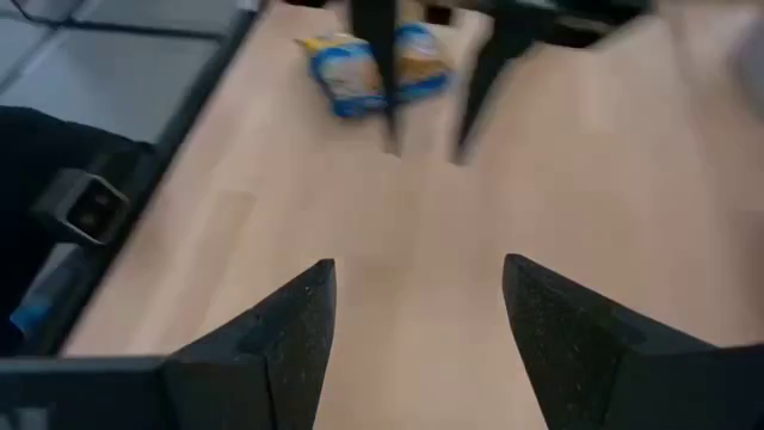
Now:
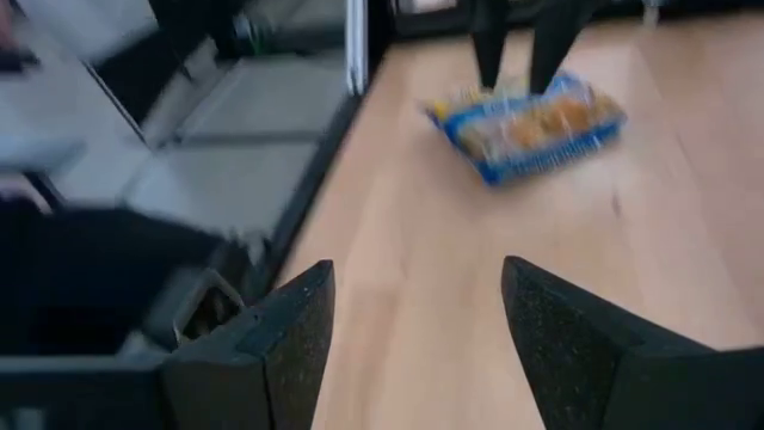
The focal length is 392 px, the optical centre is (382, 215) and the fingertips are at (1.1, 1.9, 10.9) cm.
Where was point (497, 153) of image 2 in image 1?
[350, 92]
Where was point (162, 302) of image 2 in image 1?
[47, 195]
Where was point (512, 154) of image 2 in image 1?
[361, 95]
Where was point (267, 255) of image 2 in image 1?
[152, 160]
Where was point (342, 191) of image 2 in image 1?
[224, 108]
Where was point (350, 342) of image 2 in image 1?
[205, 243]
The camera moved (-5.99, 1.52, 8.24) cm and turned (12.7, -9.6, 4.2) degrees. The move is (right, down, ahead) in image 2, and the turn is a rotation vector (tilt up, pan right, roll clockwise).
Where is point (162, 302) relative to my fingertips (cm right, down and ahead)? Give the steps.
Match in image 1: (47, 195)
Lens distortion: small, but the parallax is too slight for a reliable depth
Depth by eye: about 22.0 cm
Right of the camera: about -12.5 cm
Down from the camera: about 5.0 cm
Offset = (right, down, depth) - fingertips = (-12.5, 5.0, 22.0) - (1.1, 1.9, 10.9) = (-13.6, 3.1, 11.1) cm
If I closed now, would that point be between the fingertips? no
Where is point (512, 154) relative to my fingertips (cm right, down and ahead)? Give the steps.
Match in image 1: (361, 95)
Lens distortion: small
With the camera's turn undone = (361, 95) rotated by (-12.7, 9.6, -4.2) degrees = (421, 185)
Disparity in x = 421 - 512 = -91 px
Pixels from centre = 421 - 382 = 39 px
Depth = (focal length * move right - pixels from centre * move ahead) / disparity = (392 * (-5.99) - 39 * 8.24) / (-91) = (-2348.08 - 321.36) / (-91) = -2669.44 / (-91) = 29.3 cm
Right of the camera = (x - centre x) * depth / focal length = (512 - 382) * 29.3 / 392 = 9.7 cm
Down from the camera = (y - centre y) * depth / focal length = (154 - 215) * 29.3 / 392 = -4.6 cm
Offset = (right, down, depth) - fingertips = (9.7, -4.6, 29.3) - (1.1, 1.9, 10.9) = (8.6, -6.5, 18.4) cm
If I closed now, would that point be between the fingertips? no
